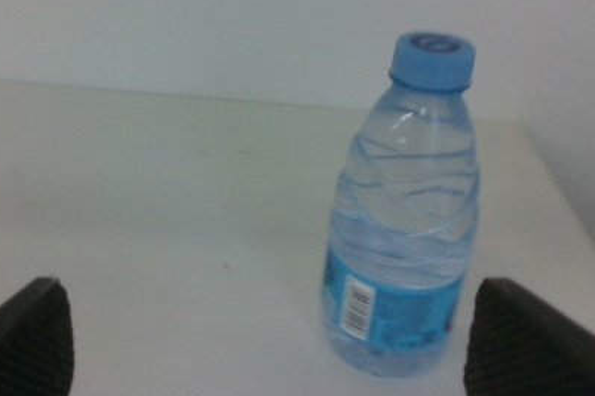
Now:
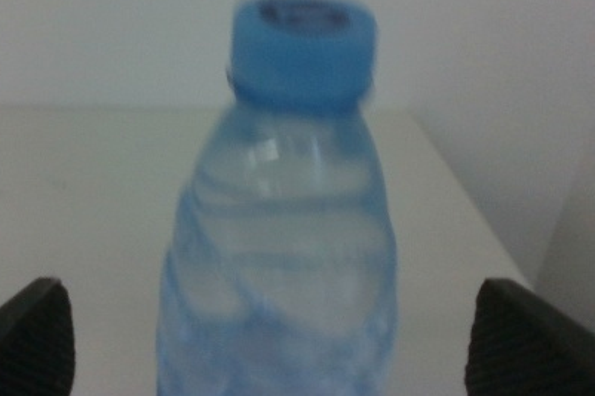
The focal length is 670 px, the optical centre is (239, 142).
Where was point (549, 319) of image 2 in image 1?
on the gripper
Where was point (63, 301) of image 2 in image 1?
on the gripper
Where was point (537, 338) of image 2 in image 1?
on the gripper
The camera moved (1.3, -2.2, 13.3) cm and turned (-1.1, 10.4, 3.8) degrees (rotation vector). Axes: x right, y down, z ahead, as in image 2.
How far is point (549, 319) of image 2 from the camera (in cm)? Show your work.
Same point in image 1: it moves with the camera, so can't triangulate
Depth ≈ 9.8 cm
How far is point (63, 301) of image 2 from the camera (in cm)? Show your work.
Same point in image 1: it moves with the camera, so can't triangulate
Depth ≈ 11.2 cm
